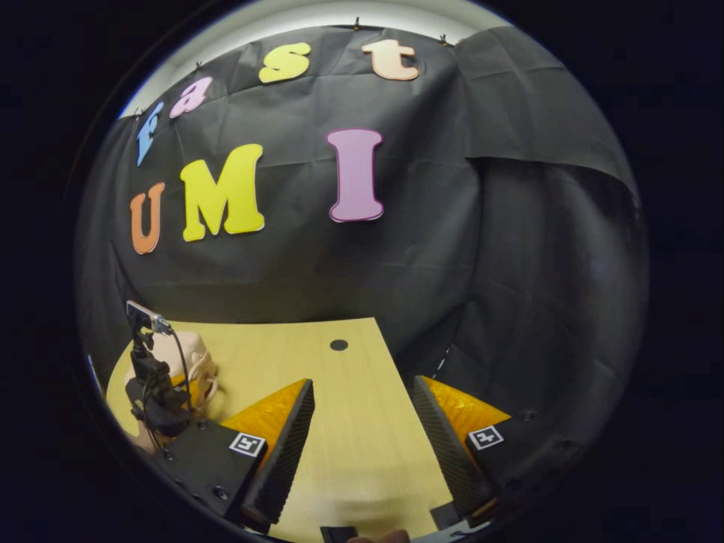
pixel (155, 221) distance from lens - 60.7 cm.
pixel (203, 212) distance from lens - 66.3 cm.
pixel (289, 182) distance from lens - 67.9 cm.
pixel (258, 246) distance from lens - 73.0 cm.
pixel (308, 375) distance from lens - 57.7 cm.
